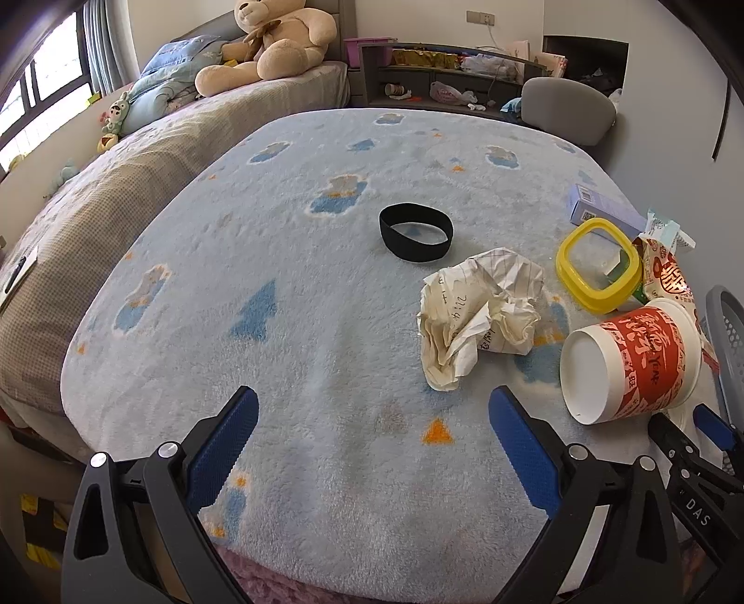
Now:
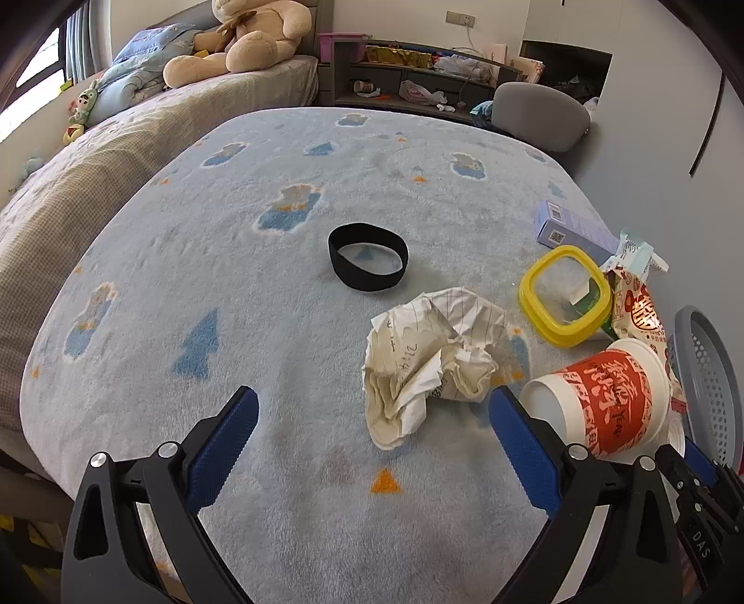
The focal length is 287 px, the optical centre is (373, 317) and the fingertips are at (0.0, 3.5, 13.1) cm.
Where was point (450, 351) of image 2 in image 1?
[496, 305]
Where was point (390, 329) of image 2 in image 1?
[442, 284]
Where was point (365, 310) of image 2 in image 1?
[415, 278]
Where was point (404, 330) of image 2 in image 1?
[454, 283]
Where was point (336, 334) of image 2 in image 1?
[389, 298]
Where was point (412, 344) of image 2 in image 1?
[462, 296]
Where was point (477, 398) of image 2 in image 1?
[523, 347]
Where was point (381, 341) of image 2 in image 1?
[434, 294]
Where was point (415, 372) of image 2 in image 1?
[465, 323]
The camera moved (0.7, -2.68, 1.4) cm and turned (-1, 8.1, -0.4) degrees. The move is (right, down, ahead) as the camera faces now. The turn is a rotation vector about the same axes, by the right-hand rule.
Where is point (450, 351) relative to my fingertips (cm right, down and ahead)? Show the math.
Same point in image 1: (496, 305)
Lens distortion: small
Corrected for the turn = (496, 305) rotated by (1, -8.1, 0.4) degrees = (451, 301)
Disparity in y = 301 - 351 = -50 px
Pixels from centre = 301 - 317 = -16 px
Depth = (focal length · move down - pixels from centre · move ahead) / disparity = (287 · (-2.68) - (-16) · 1.4) / (-50) = (-769.16 - (-22.4)) / (-50) = -746.76 / (-50) = 14.9 cm
Right of the camera = (x - centre x) · depth / focal length = (450 - 373) · 14.9 / 287 = 4.0 cm
Down from the camera = (y - centre y) · depth / focal length = (351 - 317) · 14.9 / 287 = 1.8 cm
Offset = (right, down, depth) - fingertips = (4.0, 1.8, 14.9) - (0.0, 3.5, 13.1) = (4.0, -1.7, 1.8) cm
Between the fingers? no
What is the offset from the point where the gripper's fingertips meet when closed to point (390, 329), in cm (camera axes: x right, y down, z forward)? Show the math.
Same point in image 1: (442, 284)
Lens distortion: small
Corrected for the turn = (442, 284) rotated by (1, -8.1, 0.4) degrees = (401, 280)
Disparity in y = 280 - 329 = -49 px
Pixels from centre = 280 - 317 = -37 px
Depth = (focal length · move down - pixels from centre · move ahead) / disparity = (287 · (-2.68) - (-37) · 1.4) / (-49) = (-769.16 - (-51.8)) / (-49) = -717.36 / (-49) = 14.6 cm
Right of the camera = (x - centre x) · depth / focal length = (390 - 373) · 14.6 / 287 = 0.9 cm
Down from the camera = (y - centre y) · depth / focal length = (329 - 317) · 14.6 / 287 = 0.6 cm
Offset = (right, down, depth) - fingertips = (0.9, 0.6, 14.6) - (0.0, 3.5, 13.1) = (0.9, -2.9, 1.5) cm
Between the fingers? no
